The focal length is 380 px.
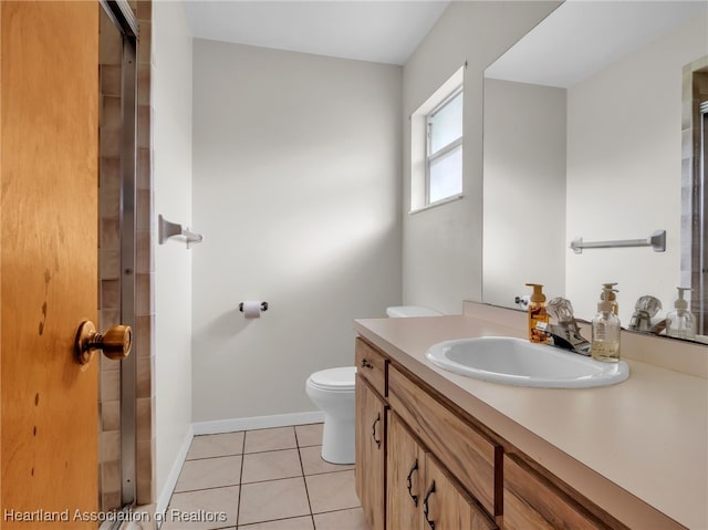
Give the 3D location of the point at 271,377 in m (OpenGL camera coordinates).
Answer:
(-0.55, -0.75, -2.52)

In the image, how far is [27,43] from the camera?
1.55ft

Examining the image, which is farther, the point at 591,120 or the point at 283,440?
the point at 283,440

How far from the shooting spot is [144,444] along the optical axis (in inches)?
58.3

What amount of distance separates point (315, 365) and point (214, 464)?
2.73ft

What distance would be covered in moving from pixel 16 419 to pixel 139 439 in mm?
1235

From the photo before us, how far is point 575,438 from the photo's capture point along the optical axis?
542 mm

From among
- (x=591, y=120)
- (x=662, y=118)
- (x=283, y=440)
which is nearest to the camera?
(x=662, y=118)

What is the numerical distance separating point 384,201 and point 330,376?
128cm

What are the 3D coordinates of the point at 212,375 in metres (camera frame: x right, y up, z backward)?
(-0.90, -0.71, -2.42)

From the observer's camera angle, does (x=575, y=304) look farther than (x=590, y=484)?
Yes

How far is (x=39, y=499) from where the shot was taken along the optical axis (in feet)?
1.59

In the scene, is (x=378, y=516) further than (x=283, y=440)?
No

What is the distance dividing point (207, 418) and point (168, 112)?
1.81 metres

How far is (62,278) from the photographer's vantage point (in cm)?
56

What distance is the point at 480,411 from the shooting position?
0.70 metres

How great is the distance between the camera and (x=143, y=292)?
4.81 ft

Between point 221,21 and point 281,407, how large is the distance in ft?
7.94

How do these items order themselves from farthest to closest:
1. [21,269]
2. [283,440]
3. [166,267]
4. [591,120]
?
[283,440]
[166,267]
[591,120]
[21,269]

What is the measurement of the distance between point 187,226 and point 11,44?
1902 mm

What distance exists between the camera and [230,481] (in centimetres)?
188

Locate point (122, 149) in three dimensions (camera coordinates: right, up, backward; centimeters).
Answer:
(-88, 43, -143)

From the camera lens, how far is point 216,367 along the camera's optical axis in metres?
2.43
